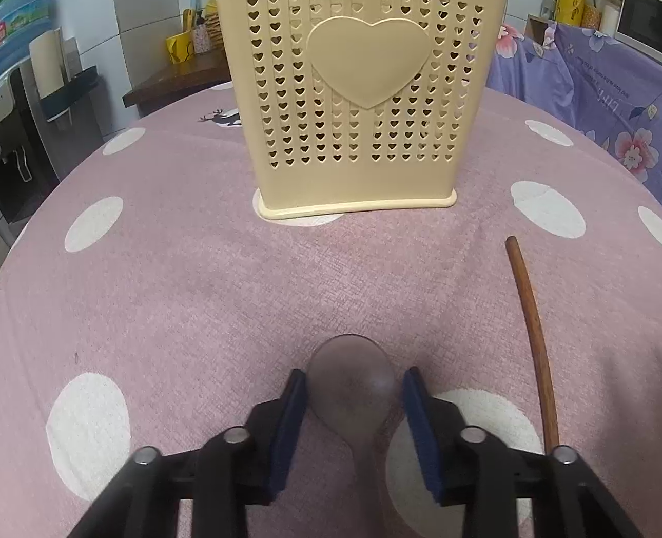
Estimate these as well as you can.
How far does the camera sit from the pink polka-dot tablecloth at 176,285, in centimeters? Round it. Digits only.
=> 16
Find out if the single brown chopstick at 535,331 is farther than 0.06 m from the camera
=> Yes.
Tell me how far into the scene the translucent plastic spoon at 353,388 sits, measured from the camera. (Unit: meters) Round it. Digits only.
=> 0.11
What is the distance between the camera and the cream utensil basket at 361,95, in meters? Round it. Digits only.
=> 0.14
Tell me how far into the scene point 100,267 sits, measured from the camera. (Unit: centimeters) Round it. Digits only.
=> 18
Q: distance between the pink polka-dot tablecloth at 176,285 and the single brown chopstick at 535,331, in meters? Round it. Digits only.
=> 0.19
